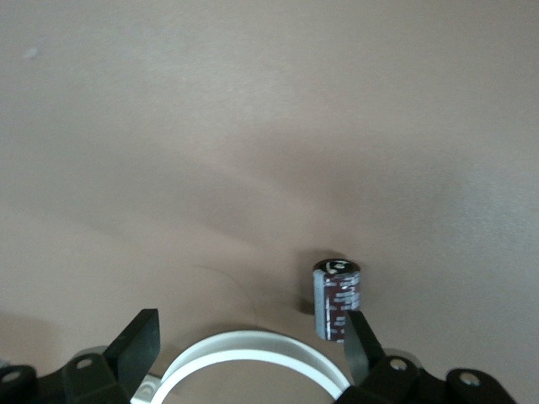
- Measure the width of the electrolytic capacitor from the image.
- 2.9 centimetres
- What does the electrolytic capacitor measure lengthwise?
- 5.2 centimetres
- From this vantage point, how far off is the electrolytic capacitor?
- 20.1 centimetres
